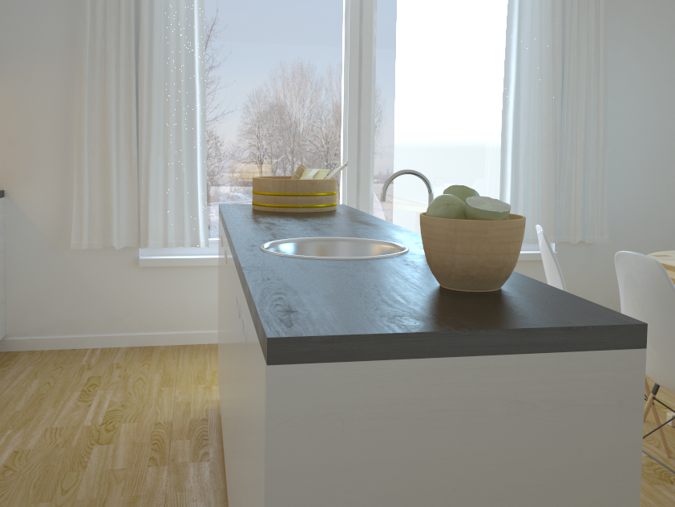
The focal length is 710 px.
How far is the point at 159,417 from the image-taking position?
3269 mm

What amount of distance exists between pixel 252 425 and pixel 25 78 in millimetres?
3474

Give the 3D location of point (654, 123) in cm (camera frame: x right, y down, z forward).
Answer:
(220, -90, 485)

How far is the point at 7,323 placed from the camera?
13.9 ft

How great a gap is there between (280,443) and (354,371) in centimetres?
15

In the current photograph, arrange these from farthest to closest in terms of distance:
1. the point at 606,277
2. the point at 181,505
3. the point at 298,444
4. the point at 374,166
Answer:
the point at 606,277
the point at 374,166
the point at 181,505
the point at 298,444

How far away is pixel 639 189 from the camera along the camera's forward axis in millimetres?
4900

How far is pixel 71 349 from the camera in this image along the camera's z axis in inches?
170

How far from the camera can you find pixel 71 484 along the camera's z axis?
2.64 meters

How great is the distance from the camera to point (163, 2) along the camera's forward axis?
4.05m

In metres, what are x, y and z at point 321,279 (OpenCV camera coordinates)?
(-0.03, 0.05, 1.46)

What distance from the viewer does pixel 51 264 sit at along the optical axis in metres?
4.22

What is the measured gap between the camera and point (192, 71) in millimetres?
4140

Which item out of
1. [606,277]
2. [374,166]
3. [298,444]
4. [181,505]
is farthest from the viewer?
[606,277]

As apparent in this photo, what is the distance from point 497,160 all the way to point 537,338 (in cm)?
382

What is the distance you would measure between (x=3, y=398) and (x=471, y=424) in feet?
9.91

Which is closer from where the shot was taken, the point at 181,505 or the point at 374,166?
the point at 181,505

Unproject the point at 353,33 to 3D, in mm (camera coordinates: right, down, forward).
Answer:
(105, -1400, 4420)

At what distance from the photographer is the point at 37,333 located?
14.0 ft

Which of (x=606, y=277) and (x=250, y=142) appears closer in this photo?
(x=250, y=142)

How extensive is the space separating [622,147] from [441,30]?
1496mm

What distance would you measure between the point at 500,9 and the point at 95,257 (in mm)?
3044
